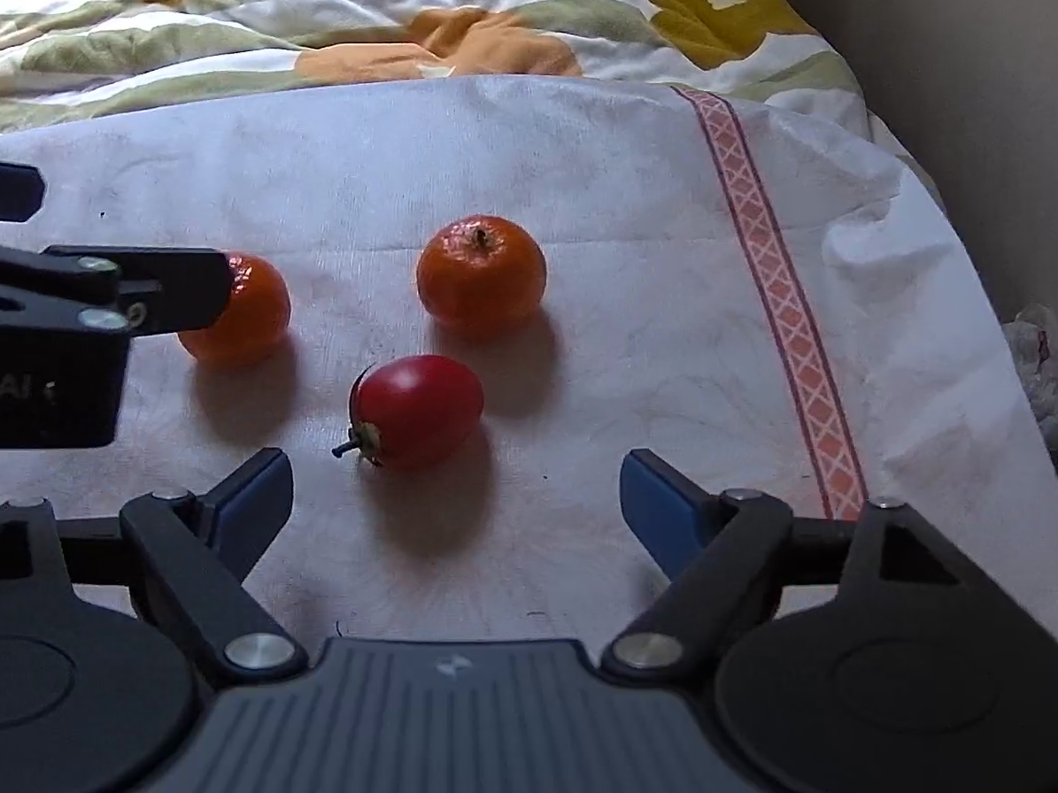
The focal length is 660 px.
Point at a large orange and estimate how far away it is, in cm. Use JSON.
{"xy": [478, 273], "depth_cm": 19.2}
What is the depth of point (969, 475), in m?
0.134
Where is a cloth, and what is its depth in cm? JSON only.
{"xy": [763, 304], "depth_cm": 21.2}
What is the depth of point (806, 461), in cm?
17.3
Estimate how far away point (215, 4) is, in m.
0.759
